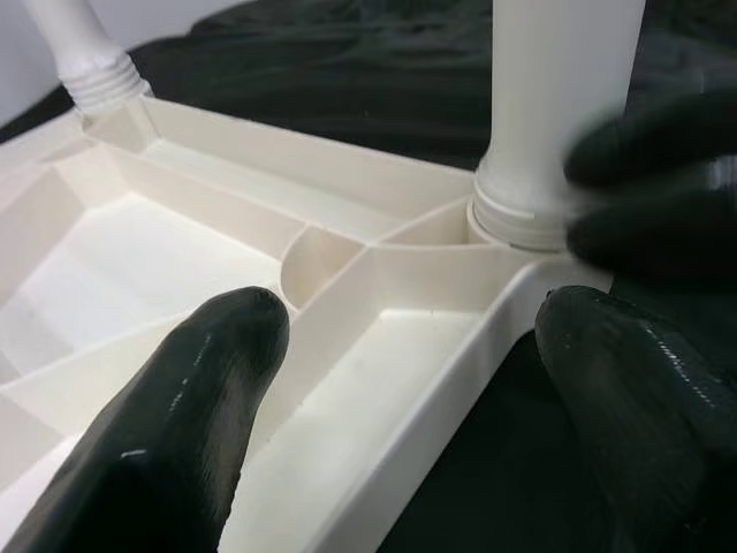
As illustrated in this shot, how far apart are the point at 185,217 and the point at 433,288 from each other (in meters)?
0.17

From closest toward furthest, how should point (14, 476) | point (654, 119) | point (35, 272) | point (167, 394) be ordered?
1. point (167, 394)
2. point (654, 119)
3. point (14, 476)
4. point (35, 272)

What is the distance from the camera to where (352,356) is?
0.18m

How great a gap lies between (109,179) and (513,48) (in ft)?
0.88

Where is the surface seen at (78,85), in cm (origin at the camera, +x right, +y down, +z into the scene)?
(-19.2, -12.5, 30.2)

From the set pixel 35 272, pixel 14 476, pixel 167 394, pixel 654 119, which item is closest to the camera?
pixel 167 394

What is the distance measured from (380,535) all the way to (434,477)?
2.4 centimetres

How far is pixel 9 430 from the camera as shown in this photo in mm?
159

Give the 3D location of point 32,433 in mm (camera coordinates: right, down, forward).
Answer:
(-120, 55, 163)

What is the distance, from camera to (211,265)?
225 millimetres

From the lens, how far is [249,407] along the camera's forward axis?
77 mm

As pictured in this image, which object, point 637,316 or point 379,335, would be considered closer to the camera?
point 637,316

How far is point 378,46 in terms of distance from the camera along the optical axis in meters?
0.47

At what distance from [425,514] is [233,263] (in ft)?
0.47

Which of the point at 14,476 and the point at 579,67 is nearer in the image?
the point at 579,67

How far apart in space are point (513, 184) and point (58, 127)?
1.044 ft

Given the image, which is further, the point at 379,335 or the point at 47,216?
the point at 47,216

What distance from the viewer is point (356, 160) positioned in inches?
9.25

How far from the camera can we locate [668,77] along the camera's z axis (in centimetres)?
32.9

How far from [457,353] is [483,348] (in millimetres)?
13

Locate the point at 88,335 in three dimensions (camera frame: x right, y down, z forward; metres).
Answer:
(-0.126, 0.026, 0.204)

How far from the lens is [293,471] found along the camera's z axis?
145 mm

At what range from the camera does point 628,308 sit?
7.8 centimetres
